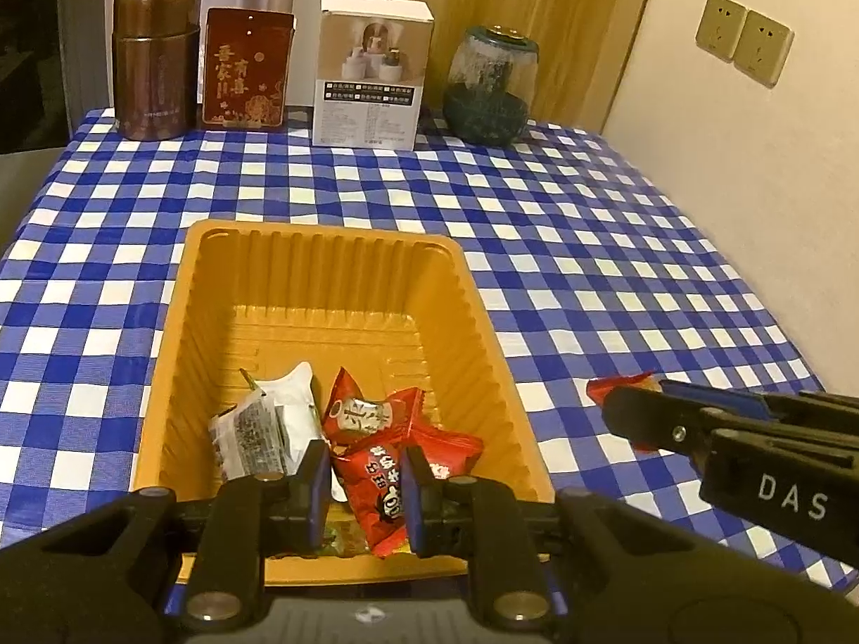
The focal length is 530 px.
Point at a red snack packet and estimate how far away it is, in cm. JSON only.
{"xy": [352, 417], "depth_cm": 32.9}
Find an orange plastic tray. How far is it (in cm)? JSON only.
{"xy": [266, 297], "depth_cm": 41.7}
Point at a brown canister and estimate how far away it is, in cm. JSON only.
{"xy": [153, 17], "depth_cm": 50.5}
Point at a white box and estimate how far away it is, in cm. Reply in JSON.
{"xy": [372, 39], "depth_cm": 54.9}
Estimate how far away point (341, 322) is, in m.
0.42
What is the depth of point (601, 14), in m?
0.68
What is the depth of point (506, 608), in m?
0.06
